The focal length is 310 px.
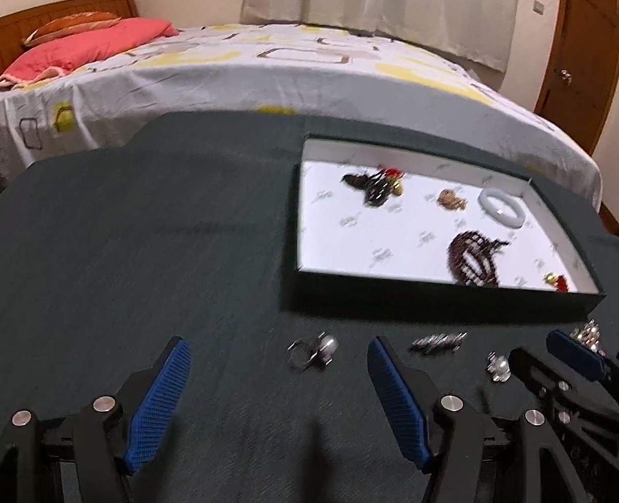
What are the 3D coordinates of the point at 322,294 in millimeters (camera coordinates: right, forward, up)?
(9, 202, -28)

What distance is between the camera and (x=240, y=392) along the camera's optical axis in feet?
0.531

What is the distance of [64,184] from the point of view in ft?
0.960

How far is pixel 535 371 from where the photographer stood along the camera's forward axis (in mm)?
133

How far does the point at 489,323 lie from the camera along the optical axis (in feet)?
0.704

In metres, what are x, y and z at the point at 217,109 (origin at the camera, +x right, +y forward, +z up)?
(-0.173, 0.541, 0.281)

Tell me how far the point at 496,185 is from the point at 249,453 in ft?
1.372

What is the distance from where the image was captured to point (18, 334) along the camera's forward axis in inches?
6.02

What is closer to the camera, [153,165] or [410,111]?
[153,165]

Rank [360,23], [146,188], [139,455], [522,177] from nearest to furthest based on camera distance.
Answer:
[139,455] → [146,188] → [522,177] → [360,23]

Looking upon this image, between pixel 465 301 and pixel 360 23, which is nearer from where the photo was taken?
pixel 465 301

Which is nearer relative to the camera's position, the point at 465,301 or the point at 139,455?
the point at 139,455

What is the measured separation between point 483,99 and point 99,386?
0.766m

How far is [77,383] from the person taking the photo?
0.143 m

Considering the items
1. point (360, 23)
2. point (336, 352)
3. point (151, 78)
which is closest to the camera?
point (336, 352)

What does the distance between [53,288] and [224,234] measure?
159 mm

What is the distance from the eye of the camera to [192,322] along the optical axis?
19.0 centimetres

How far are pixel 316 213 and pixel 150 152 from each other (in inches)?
9.41

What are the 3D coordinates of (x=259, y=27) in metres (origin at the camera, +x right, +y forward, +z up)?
(-0.232, 1.313, 1.192)

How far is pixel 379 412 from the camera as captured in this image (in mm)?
161

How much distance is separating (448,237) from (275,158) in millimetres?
214

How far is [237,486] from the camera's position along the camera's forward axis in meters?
0.122

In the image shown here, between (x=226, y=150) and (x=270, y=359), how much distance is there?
0.280 m
